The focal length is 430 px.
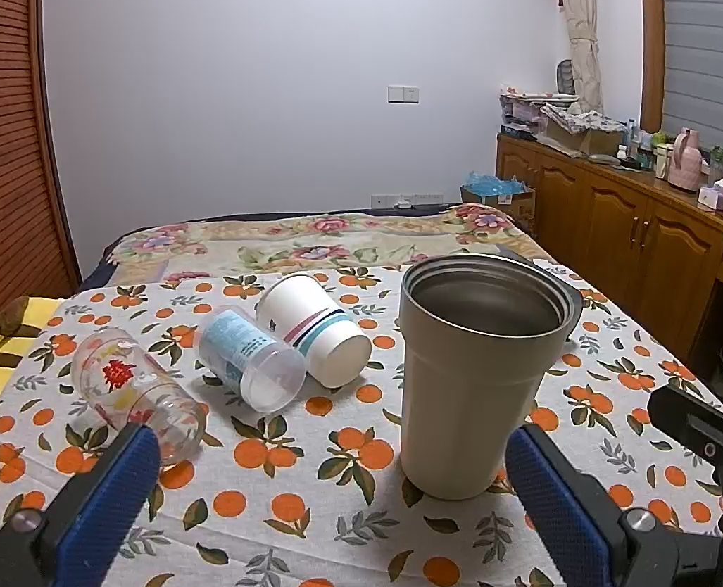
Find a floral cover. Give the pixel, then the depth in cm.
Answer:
[324, 239], 135.6 cm

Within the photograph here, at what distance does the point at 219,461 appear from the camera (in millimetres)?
265

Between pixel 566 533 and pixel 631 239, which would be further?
pixel 631 239

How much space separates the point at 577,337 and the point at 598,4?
234.2cm

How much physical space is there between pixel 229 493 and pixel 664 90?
233.8 centimetres

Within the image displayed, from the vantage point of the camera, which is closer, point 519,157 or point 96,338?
point 96,338

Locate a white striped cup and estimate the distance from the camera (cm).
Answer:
(312,329), 32.8 cm

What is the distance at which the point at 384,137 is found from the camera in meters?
2.229

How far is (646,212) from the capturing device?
134.4cm

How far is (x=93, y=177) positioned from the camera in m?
1.925

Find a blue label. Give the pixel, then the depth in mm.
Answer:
(252, 357), 290 mm

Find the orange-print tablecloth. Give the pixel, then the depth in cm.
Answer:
[309,550], 21.1 cm

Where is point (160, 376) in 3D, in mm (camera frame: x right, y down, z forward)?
(-133, 55, 261)

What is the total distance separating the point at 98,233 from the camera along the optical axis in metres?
2.069

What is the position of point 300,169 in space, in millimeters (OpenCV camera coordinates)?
(-314, -658, 2206)

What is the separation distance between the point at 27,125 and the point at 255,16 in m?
1.345

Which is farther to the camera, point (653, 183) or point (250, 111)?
point (250, 111)

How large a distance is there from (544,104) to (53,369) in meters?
2.229

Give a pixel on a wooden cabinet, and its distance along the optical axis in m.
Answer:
(648,242), 1.354 m

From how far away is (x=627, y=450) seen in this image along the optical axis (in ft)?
0.901

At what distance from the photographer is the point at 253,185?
2183mm

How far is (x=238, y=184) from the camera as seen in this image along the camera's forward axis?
2161 mm

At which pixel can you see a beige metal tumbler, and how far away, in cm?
(469, 376), 18.9 cm
